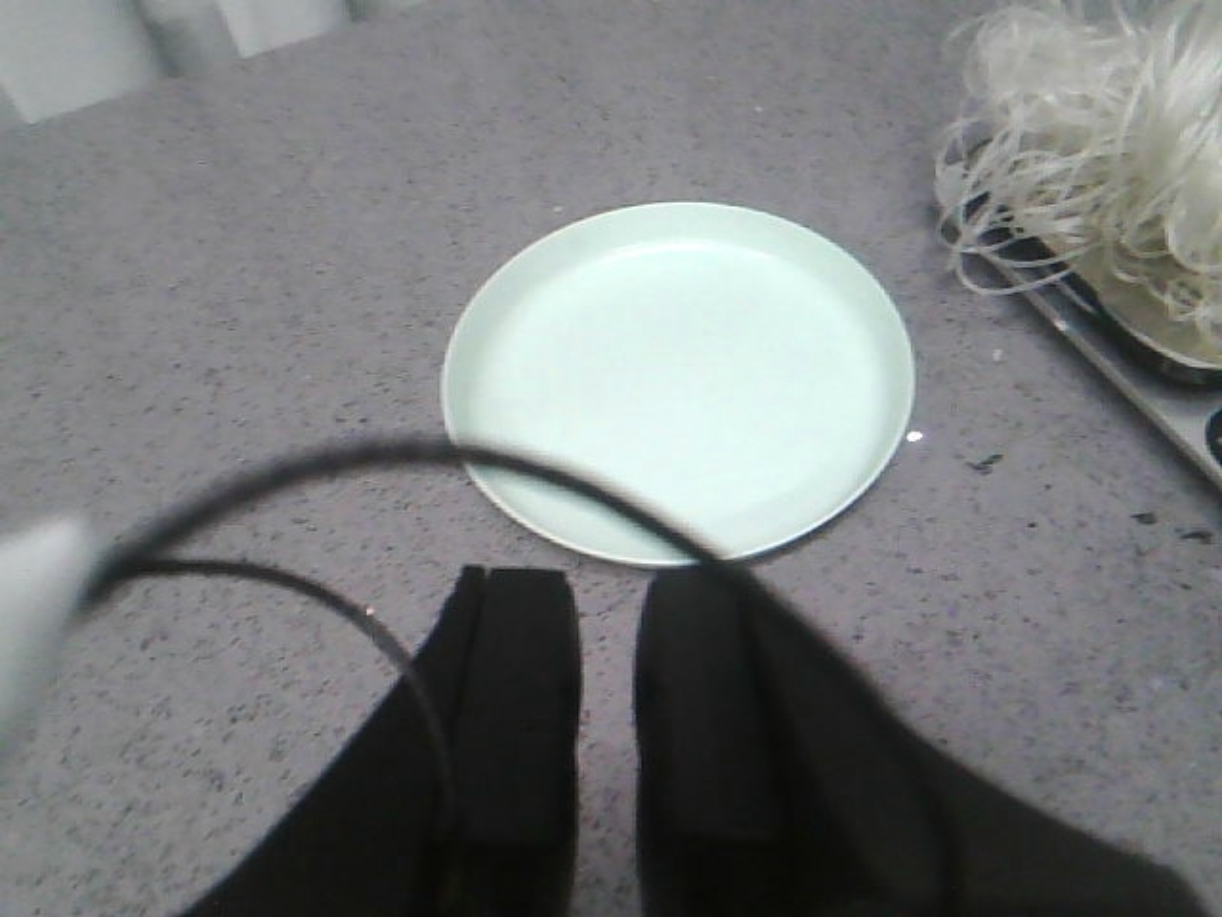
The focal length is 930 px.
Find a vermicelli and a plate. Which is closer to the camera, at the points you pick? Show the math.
Vermicelli: at (1108, 134), depth ≈ 33.5 cm
Plate: at (678, 383), depth ≈ 39.0 cm
Compare the depths: 33.5 < 39.0
Answer: vermicelli
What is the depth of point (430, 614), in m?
0.340
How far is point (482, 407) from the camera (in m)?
0.386
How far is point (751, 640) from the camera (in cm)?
9.7
